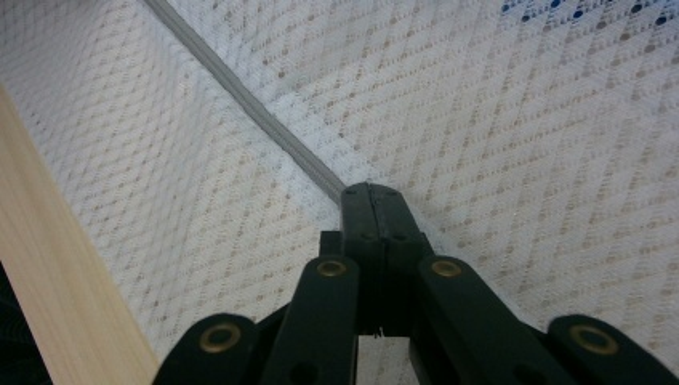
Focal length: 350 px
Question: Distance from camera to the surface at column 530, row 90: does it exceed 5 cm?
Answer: yes

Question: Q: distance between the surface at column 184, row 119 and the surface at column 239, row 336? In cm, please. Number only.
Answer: 11.7

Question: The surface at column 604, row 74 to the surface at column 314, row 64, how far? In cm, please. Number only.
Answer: 9.6

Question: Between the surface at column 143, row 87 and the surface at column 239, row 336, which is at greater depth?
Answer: surface at column 143, row 87

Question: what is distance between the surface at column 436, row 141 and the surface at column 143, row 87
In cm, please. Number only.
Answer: 13.3

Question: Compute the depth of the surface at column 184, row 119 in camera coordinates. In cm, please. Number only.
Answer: 14.7

